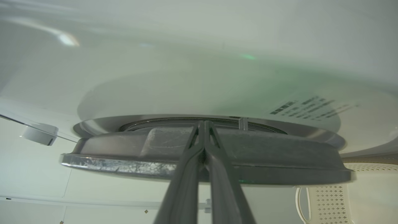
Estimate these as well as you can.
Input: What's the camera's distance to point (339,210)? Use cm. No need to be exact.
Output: Point (339,210) sits about 40 cm away.
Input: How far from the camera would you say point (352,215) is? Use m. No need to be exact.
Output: Its depth is about 0.39 m.
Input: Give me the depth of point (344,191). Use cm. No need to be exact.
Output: 40 cm.
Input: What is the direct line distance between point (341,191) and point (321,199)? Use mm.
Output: Roughly 61 mm.
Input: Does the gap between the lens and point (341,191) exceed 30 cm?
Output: yes
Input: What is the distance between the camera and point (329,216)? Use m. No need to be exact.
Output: Somewhere near 0.40 m.
